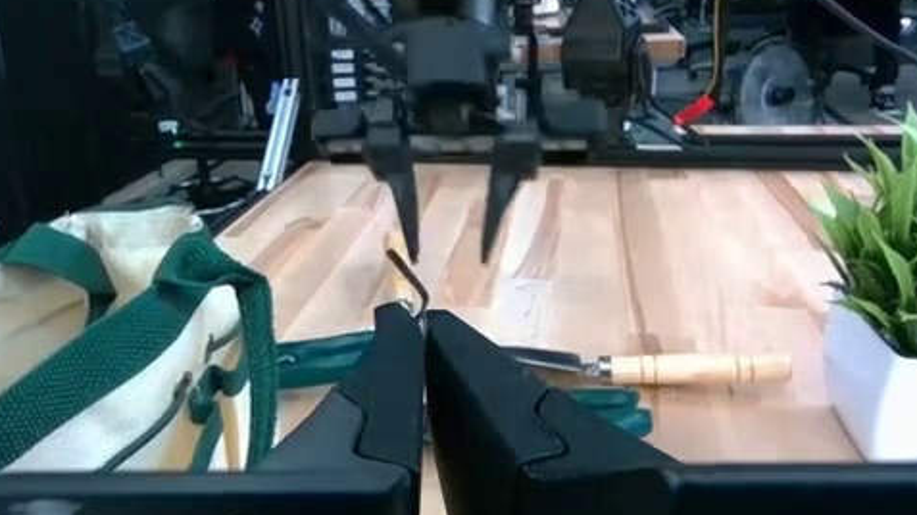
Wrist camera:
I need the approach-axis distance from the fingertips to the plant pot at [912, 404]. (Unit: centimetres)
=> 12.7 centimetres
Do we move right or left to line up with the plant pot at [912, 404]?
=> Right
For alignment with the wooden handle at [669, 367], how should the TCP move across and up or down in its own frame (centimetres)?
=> Right by 15.7 centimetres and down by 13.8 centimetres
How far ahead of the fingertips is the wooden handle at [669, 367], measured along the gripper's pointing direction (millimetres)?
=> 208 millimetres
